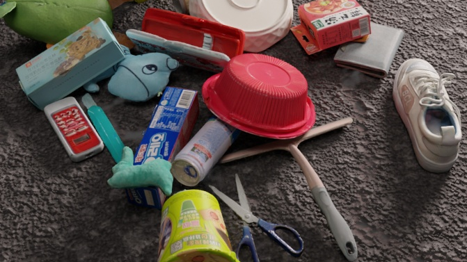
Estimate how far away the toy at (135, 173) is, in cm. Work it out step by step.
Endpoints: (111, 168), (172, 177)
Physical size ≈ 8.7 cm
Size in the image = √((172 - 111)² + (177 - 168)²) = 62 px
Focal length ≈ 640 px
Distance = focal length · physical size / size in the image = 640 · 8.7 / 62 = 89.8 cm
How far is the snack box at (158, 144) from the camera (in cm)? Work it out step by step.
Endpoints: (185, 89), (137, 205)
Physical size ≈ 19.5 cm
Size in the image = √((185 - 137)² + (205 - 89)²) = 126 px
Distance = focal length · physical size / size in the image = 640 · 19.5 / 126 = 99.0 cm
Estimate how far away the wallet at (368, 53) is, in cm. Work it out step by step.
Endpoints: (338, 49), (391, 65)
Physical size ≈ 10.3 cm
Size in the image = √((391 - 338)² + (65 - 49)²) = 55 px
Distance = focal length · physical size / size in the image = 640 · 10.3 / 55 = 119.9 cm
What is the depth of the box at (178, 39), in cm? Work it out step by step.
Endpoints: (129, 29), (234, 57)
Physical size ≈ 19.3 cm
Size in the image = √((234 - 129)² + (57 - 29)²) = 109 px
Distance = focal length · physical size / size in the image = 640 · 19.3 / 109 = 113.3 cm
